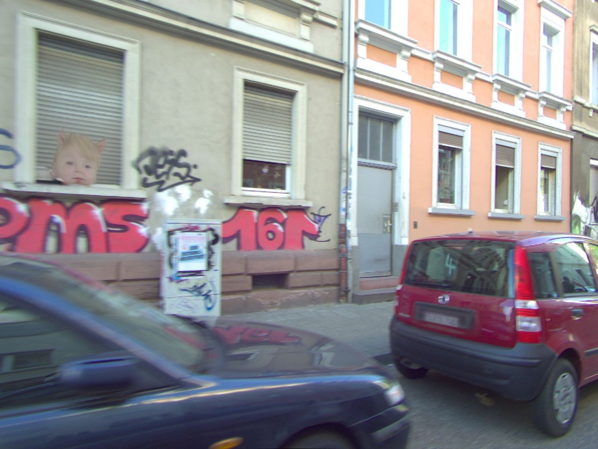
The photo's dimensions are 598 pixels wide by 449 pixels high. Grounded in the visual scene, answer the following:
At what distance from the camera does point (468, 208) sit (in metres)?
8.80

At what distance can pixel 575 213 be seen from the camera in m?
11.7

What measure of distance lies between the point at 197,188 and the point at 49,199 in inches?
74.0

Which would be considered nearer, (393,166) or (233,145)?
(233,145)

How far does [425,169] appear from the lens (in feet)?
26.8

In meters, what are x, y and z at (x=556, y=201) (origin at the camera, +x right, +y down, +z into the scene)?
(7.77, -0.68, 11.14)

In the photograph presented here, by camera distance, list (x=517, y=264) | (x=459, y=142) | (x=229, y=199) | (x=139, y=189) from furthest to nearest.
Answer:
1. (x=459, y=142)
2. (x=229, y=199)
3. (x=139, y=189)
4. (x=517, y=264)

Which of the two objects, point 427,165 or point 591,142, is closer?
point 427,165

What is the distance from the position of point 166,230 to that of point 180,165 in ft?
3.48

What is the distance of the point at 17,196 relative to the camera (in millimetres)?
4471

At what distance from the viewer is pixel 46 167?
16.9 feet

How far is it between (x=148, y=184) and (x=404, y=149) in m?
5.18

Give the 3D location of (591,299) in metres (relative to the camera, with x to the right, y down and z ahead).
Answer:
(2.53, 0.62, 3.18)

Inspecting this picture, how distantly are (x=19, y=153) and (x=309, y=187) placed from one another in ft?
13.7

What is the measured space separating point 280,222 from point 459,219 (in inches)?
190

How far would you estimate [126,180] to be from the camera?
5052 millimetres

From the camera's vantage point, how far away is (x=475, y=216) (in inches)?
359

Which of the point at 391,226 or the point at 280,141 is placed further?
the point at 391,226

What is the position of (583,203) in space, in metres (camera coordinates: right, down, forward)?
(9.31, -0.66, 12.07)

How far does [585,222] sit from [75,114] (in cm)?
1442

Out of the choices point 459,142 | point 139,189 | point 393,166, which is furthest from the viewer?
point 459,142

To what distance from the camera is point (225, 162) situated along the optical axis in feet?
19.0

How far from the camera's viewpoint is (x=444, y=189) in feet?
30.0
